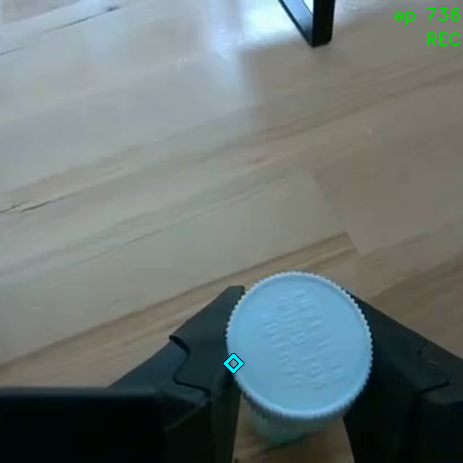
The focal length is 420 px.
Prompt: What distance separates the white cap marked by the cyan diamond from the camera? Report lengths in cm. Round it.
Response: 7 cm

